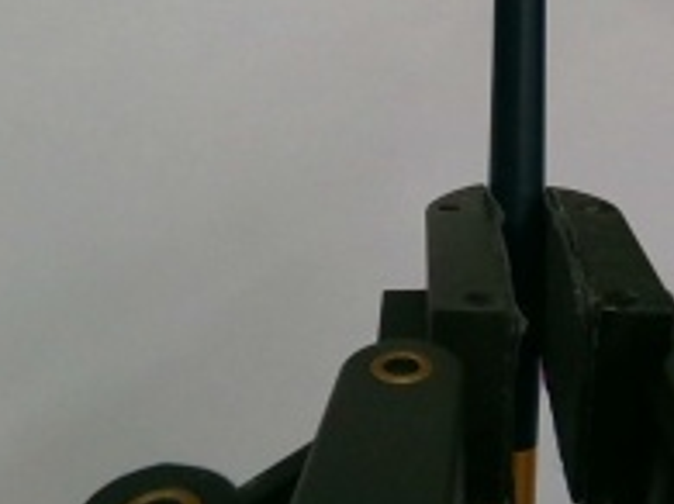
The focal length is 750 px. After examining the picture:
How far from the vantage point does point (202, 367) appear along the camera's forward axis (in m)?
0.21

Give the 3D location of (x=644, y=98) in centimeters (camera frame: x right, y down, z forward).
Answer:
(11.2, -5.6, 26.1)

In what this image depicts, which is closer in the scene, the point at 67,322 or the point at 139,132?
the point at 67,322

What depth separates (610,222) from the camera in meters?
0.09

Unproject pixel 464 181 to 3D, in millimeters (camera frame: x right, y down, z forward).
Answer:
(42, -23, 242)

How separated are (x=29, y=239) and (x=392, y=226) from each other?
10.7 cm

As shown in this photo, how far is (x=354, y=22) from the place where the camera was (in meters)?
0.29

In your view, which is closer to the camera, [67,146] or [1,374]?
[1,374]

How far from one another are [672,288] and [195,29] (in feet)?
0.64

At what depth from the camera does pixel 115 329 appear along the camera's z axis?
21.6 centimetres

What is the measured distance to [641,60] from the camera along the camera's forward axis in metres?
0.27

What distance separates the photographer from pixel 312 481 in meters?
0.06

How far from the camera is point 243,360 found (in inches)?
8.21

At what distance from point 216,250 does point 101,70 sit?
0.299 ft

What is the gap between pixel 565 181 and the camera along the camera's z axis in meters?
0.24

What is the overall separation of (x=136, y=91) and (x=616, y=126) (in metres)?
0.17

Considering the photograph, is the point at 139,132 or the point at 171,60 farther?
the point at 171,60
